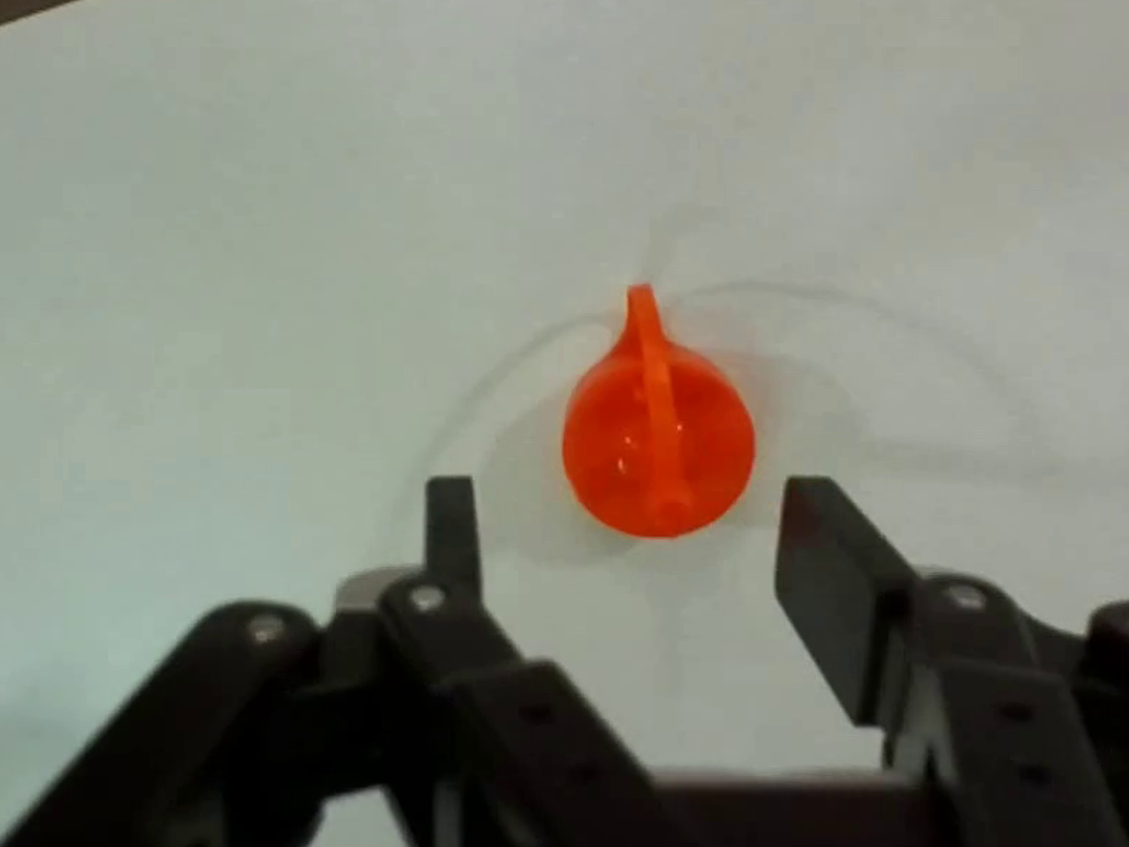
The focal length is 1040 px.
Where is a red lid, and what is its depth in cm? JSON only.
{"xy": [658, 433], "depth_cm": 20.9}
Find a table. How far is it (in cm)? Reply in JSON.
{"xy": [84, 279], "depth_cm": 24.4}
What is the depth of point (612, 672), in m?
0.258
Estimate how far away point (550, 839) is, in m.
0.079
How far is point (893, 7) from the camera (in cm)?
20.8
